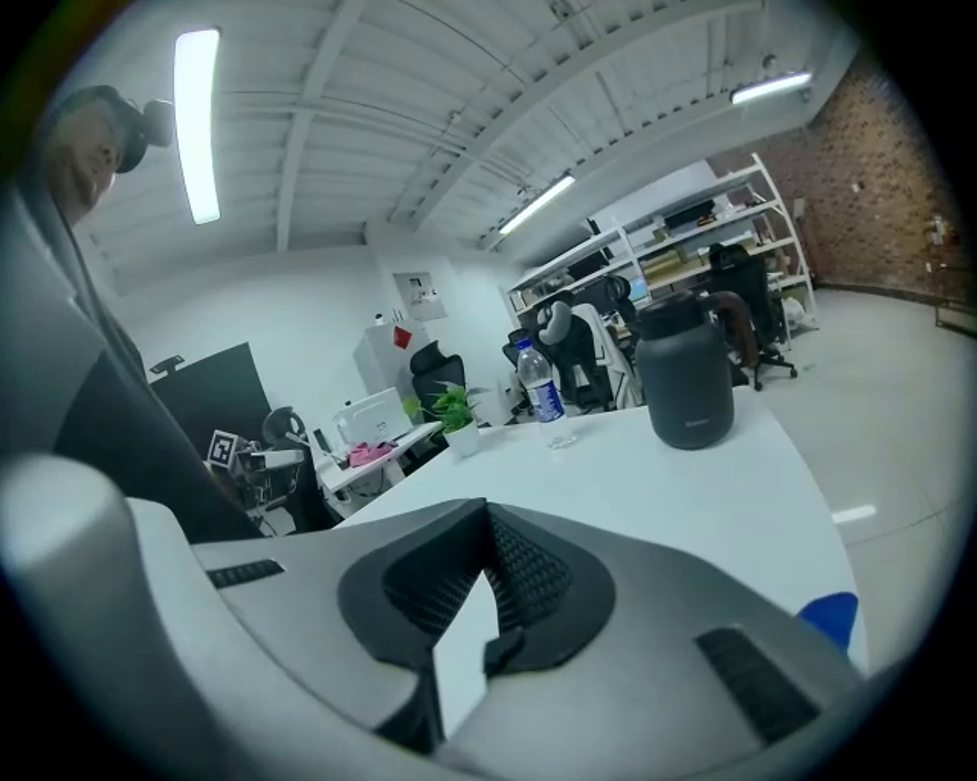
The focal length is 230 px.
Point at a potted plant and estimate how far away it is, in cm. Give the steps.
Position in the image: (452, 408)
Endpoints: (454, 449), (456, 384)
Size in pixels = √((456 - 454)² + (449 - 384)²) = 65 px
Actual size ≈ 17.7 cm
Distance = focal length × actual size / size in pixels = 230 × 17.7 / 65 = 62.6 cm
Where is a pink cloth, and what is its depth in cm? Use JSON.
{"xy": [361, 453], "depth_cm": 95.7}
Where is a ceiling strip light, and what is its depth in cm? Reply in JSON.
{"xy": [565, 183], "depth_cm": 194.5}
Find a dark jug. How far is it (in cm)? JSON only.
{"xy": [680, 354], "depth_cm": 25.7}
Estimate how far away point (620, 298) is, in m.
1.19
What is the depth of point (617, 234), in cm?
251.2
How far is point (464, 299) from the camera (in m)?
2.94
